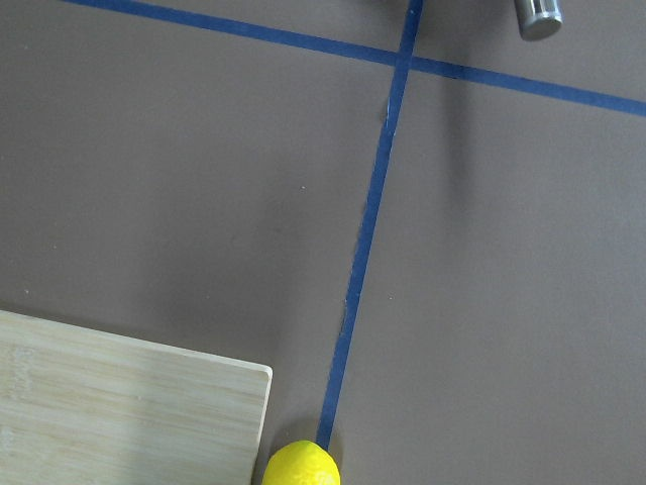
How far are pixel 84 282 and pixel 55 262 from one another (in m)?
0.027

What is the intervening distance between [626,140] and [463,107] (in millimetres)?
121

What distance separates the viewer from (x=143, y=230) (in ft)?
1.123

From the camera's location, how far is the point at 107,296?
1.119 feet

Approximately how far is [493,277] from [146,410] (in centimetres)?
26.3

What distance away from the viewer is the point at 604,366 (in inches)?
13.18

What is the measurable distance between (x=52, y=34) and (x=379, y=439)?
38.4 cm

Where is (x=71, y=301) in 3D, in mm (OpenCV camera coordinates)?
(-185, 45, 342)

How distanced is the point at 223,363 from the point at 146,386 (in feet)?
0.182

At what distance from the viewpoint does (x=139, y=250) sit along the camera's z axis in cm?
34.2

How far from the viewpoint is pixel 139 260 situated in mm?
342

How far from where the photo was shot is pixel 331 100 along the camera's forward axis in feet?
1.122

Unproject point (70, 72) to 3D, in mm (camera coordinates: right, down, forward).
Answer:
(-189, -126, 346)

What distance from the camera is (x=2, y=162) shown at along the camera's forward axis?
34.5cm

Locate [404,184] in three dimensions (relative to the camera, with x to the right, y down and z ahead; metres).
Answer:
(0.059, -0.041, 0.339)

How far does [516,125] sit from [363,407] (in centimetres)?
23.3

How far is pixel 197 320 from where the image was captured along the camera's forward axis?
340mm

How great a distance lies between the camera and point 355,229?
1.114 feet
